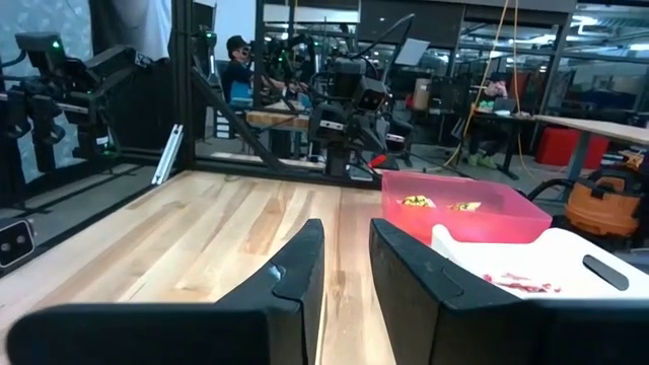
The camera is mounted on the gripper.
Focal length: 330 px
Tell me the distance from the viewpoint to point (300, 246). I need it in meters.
Estimated at 0.084 meters.
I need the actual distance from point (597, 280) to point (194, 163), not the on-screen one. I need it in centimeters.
They're about 76.0 centimeters apart.
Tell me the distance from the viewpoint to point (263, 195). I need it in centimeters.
Its depth is about 68.0 centimeters.
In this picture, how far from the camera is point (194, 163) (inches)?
Roughly 30.8 inches.
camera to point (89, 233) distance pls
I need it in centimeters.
Its depth is about 47.0 centimeters.
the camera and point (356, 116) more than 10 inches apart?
Yes.
